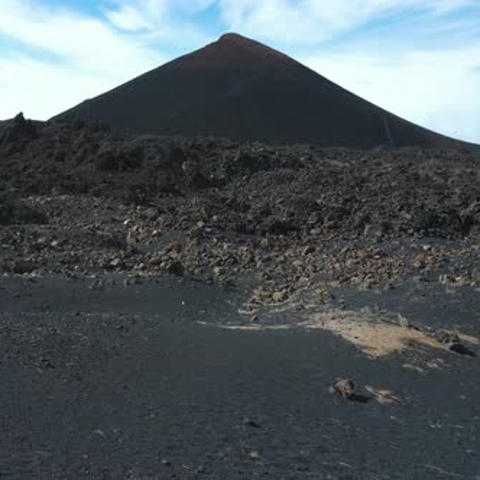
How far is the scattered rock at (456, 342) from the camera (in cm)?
613.3
